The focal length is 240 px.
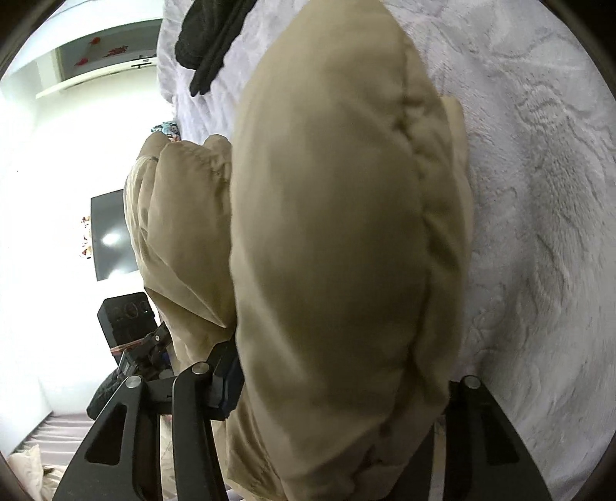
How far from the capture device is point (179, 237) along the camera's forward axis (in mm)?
94

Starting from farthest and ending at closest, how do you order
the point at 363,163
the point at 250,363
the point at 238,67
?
the point at 238,67 > the point at 250,363 > the point at 363,163

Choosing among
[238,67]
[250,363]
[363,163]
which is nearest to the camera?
[363,163]

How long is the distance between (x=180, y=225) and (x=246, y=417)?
0.092 m

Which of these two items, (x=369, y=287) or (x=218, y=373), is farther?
(x=218, y=373)

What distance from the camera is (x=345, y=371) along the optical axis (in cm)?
5.5

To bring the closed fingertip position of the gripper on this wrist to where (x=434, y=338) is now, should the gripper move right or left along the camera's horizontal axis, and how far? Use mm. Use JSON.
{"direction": "right", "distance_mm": 33}

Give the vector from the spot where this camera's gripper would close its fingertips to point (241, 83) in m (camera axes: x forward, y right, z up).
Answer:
(0.078, -0.068, 0.240)

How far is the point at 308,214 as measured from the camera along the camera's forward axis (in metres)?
0.053

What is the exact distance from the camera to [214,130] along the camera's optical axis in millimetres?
316

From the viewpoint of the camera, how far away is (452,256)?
0.160ft

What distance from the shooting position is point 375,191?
0.155 feet

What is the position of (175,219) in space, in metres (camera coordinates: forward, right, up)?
(0.093, -0.055, 0.019)

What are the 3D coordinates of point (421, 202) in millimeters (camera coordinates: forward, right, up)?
(48, 28, 14)

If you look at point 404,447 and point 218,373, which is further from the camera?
point 218,373

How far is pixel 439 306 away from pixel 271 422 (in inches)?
2.40

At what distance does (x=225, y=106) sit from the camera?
0.258 m

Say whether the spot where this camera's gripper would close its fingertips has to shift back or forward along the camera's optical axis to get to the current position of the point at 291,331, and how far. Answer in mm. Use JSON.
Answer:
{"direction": "back", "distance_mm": 71}

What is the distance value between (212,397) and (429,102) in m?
0.115

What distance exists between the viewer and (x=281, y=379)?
62 mm

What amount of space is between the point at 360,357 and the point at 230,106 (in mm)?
314

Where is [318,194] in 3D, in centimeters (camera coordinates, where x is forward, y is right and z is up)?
(5.1, 0.4, 1.5)

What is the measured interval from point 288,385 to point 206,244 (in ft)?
0.219

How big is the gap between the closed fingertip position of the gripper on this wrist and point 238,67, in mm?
293

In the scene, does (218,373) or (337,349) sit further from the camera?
(218,373)

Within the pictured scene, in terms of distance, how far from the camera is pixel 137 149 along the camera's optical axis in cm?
150.7

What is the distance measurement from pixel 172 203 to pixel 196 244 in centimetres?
2.2
